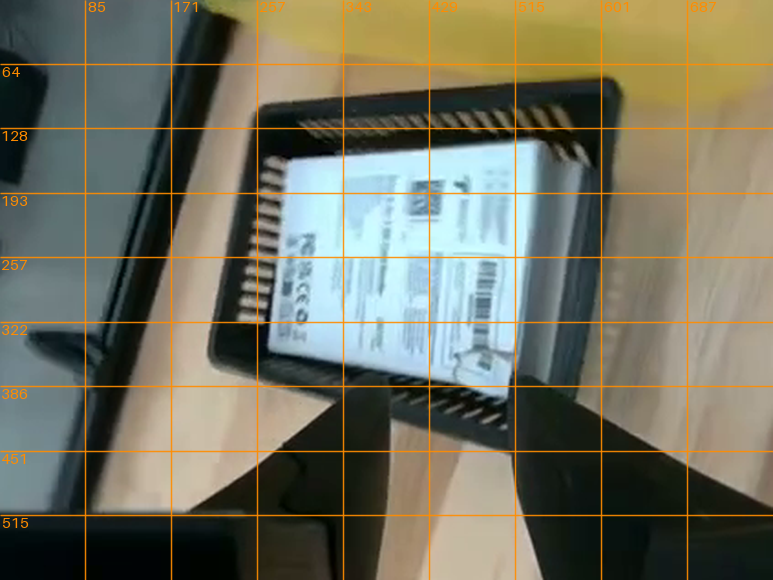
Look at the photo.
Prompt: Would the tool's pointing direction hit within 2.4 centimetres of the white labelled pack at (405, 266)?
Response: Yes

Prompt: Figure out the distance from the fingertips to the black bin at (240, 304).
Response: 16.6 centimetres from the fingertips.

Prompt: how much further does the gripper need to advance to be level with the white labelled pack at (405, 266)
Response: Roughly 11.4 centimetres ahead of the tips.

